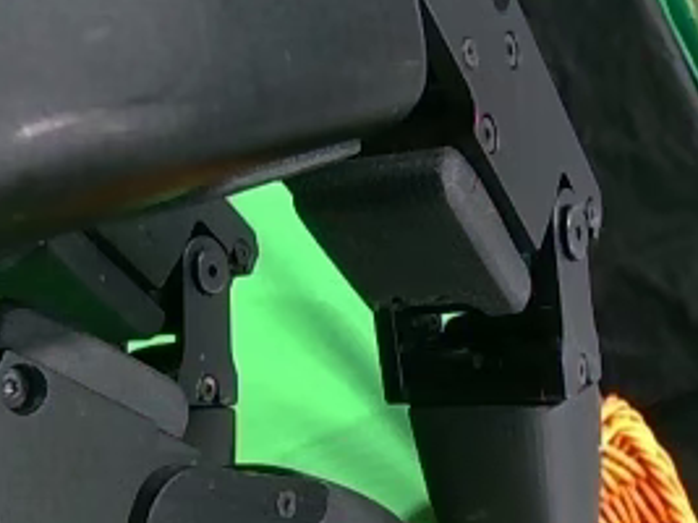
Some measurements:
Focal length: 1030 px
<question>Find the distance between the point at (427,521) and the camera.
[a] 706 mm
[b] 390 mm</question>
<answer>b</answer>
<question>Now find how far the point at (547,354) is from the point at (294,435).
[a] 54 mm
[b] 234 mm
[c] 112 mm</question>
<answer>b</answer>
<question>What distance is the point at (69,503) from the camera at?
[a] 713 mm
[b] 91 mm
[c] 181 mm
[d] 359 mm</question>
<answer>b</answer>
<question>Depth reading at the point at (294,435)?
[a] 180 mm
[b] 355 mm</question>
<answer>b</answer>
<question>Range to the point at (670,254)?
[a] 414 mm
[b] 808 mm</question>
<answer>b</answer>
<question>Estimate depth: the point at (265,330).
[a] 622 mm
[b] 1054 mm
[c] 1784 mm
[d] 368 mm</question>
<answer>d</answer>
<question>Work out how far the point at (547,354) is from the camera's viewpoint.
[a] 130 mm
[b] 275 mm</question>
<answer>a</answer>
